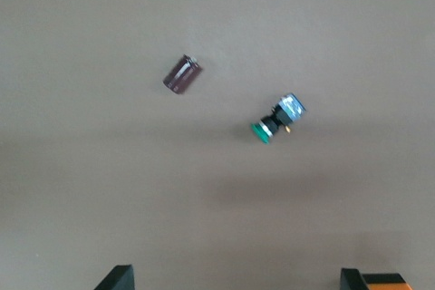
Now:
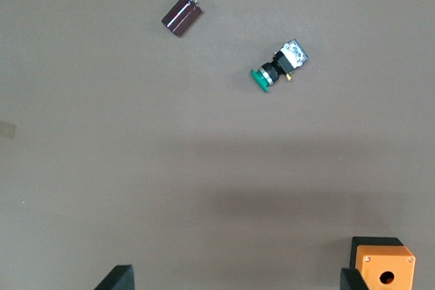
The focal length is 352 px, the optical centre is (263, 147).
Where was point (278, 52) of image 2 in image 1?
[276, 105]
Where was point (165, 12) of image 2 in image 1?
[166, 72]
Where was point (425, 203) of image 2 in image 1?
[425, 240]
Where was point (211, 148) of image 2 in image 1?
[216, 197]
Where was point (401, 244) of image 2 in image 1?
[402, 281]
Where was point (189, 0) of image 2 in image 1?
[189, 61]
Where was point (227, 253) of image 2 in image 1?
out of view
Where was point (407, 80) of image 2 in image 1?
[402, 125]
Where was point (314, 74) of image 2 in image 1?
[312, 125]
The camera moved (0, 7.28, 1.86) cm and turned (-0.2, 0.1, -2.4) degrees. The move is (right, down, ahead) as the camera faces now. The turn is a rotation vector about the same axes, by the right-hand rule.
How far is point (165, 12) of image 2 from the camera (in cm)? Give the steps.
Same point in image 1: (166, 72)
Lens distortion: small
Corrected for the turn = (166, 72) rotated by (0.2, -0.1, 2.4) degrees = (169, 67)
Shift in y = 67 − 12 = 55 px
Pixels from centre = 67 − 147 = -80 px
Depth = (focal length × move down − pixels from centre × move ahead) / shift = (352 × 7.28 − (-80) × 1.86) / 55 = (2562.56 − (-148.8)) / 55 = 2711.36 / 55 = 49.3 cm
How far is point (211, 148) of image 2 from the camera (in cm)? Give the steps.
Same point in image 1: (216, 197)
Lens distortion: small
Corrected for the turn = (216, 197) rotated by (0.2, -0.1, 2.4) degrees = (213, 194)
Shift in y = 194 − 148 = 46 px
Pixels from centre = 194 − 147 = 47 px
Depth = (focal length × move down − pixels from centre × move ahead) / shift = (352 × 7.28 − 47 × 1.86) / 46 = (2562.56 − 87.42) / 46 = 2475.14 / 46 = 53.8 cm
